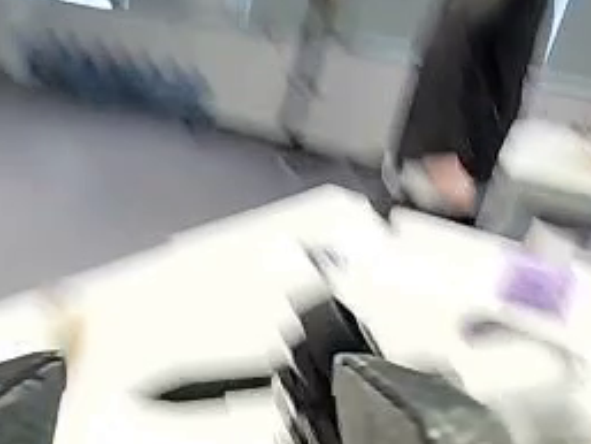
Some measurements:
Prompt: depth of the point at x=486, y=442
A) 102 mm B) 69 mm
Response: B

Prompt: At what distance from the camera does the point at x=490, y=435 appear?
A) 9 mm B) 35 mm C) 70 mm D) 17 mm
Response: C

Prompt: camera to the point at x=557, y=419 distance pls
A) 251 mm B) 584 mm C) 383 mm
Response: C

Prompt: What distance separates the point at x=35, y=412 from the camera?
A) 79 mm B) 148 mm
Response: A

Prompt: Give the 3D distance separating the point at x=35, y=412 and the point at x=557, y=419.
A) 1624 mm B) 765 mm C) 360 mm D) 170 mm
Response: C

